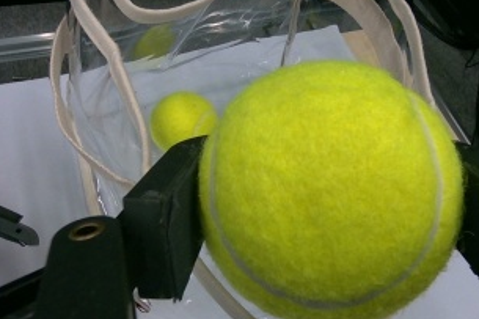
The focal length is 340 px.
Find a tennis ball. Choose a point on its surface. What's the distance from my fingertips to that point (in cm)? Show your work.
Where the fingertips would meet: pixel (318, 165), depth ≈ 11.2 cm
Tennis ball: pixel (333, 190), depth ≈ 6.9 cm
Ahead = object depth − fingertip depth = 6.9 − 11.2 = -4.3 cm
Right of the fingertips ≈ 0.0 cm
Down from the fingertips ≈ 0.2 cm
Distance = √(ahead² + right² + down²) = √((-4.3)² + 0.0² + 0.2²) = 4.3 cm
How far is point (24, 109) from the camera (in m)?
0.354
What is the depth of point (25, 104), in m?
0.356
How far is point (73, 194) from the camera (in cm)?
32.6
